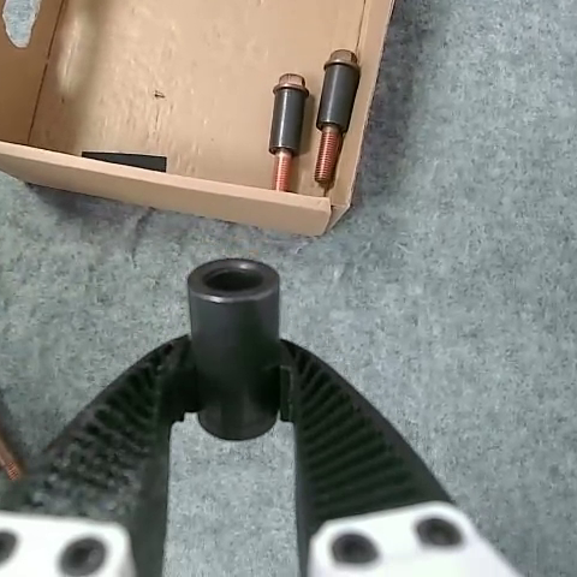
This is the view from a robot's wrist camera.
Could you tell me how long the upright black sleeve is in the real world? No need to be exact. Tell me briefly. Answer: I'd say 4 cm.
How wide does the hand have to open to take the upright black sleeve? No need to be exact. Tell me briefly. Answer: roughly 2 cm
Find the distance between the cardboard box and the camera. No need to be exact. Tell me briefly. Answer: The camera is 26 cm from the cardboard box.
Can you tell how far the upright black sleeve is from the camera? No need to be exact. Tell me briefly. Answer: 12 cm, roughly.
